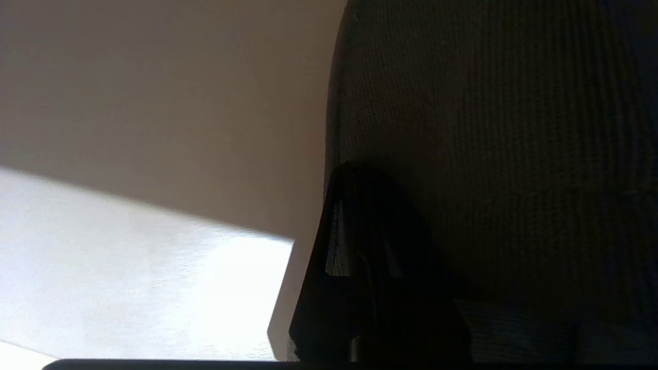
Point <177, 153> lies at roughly 14.0 cm from the camera.
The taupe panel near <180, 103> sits 14.1 cm from the camera.
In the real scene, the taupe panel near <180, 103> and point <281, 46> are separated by 5.0 cm, point to point.
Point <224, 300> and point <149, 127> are 8.0 cm apart.
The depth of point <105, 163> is 14.3 cm.
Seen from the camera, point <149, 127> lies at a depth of 14.2 cm.
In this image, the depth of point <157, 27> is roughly 14.4 cm.
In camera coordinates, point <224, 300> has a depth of 13.6 cm.
